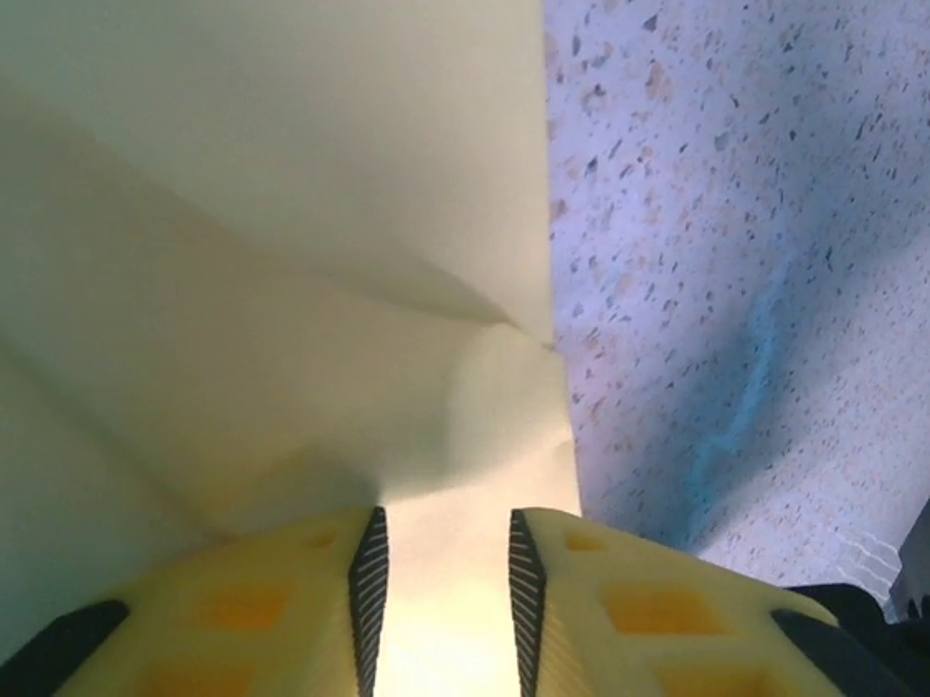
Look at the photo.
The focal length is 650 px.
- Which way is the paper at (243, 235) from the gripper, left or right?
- left
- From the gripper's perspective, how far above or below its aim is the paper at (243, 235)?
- 0.048 m up
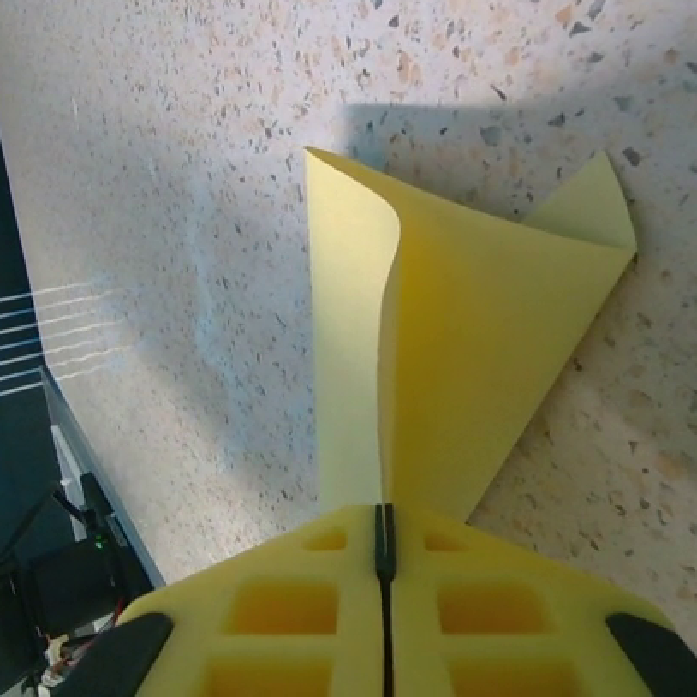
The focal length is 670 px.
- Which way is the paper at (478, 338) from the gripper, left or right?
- right
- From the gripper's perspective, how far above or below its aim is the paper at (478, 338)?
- 0.019 m up
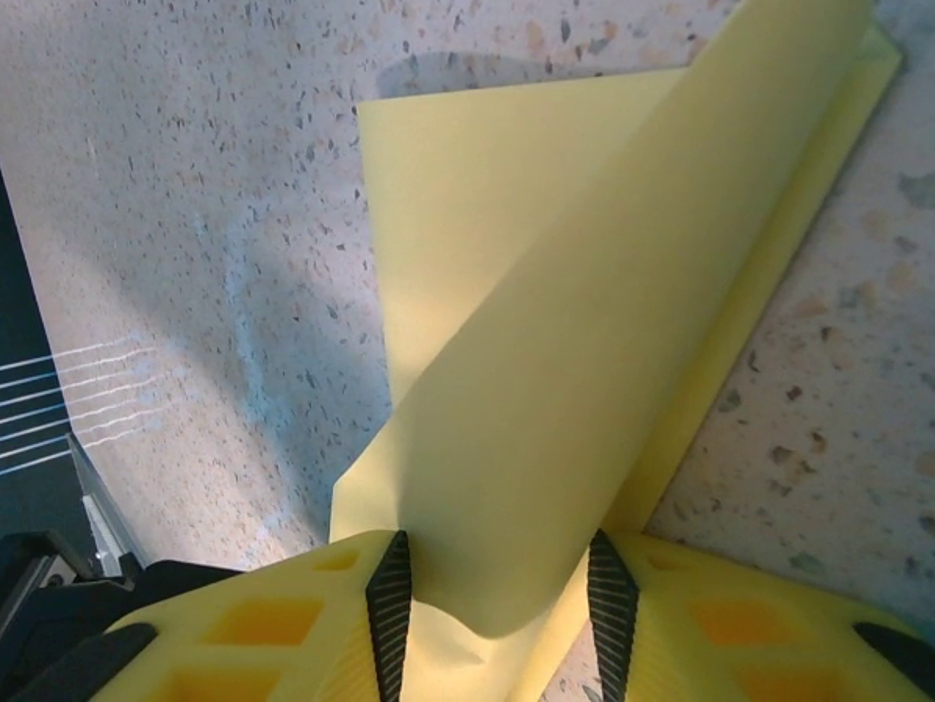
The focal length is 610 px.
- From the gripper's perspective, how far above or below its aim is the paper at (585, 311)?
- 0.042 m up
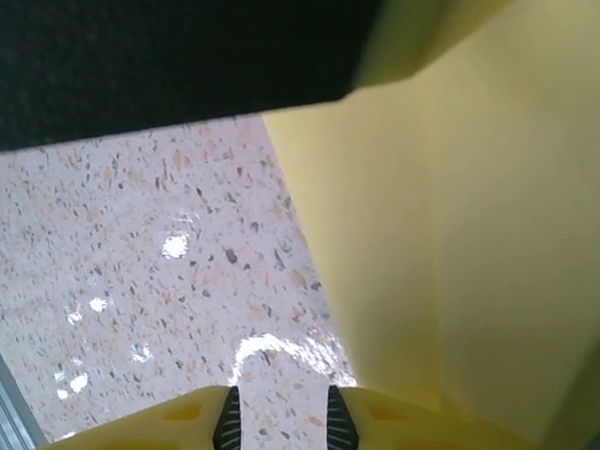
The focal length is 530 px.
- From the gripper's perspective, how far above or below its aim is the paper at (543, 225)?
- 0.039 m up
